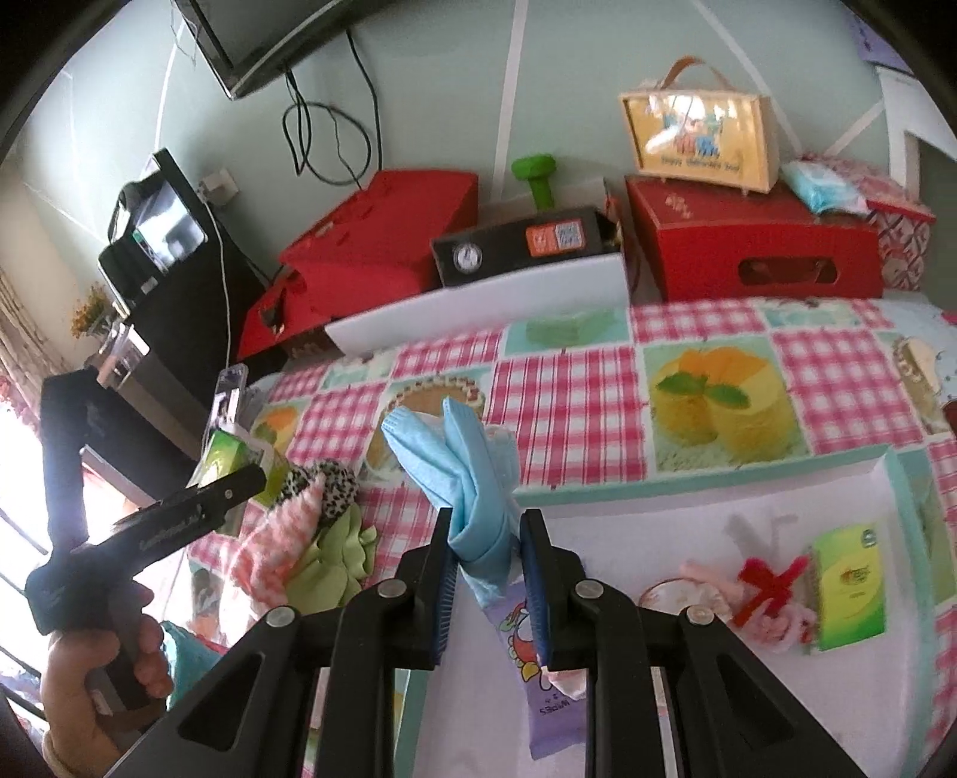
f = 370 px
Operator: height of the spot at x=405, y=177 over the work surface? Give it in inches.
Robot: Approximately 5.0 inches.
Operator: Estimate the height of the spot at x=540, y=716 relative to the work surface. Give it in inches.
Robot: Approximately 1.2 inches.
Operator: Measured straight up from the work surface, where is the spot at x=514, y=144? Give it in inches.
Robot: Approximately 4.3 inches.
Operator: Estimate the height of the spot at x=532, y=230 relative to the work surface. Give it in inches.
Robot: Approximately 2.4 inches.
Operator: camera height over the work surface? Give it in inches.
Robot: Approximately 8.3 inches.
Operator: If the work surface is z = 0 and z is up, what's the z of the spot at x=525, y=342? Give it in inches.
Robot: Approximately 0.0 inches.
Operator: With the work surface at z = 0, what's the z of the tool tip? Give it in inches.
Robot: Approximately 3.8 inches.
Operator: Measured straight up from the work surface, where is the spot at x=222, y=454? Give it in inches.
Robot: Approximately 4.9 inches.
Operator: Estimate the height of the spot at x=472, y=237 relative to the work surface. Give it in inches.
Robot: Approximately 2.9 inches.
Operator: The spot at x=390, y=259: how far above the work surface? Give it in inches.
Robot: Approximately 3.1 inches.
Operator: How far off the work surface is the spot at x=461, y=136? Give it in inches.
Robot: Approximately 6.0 inches.
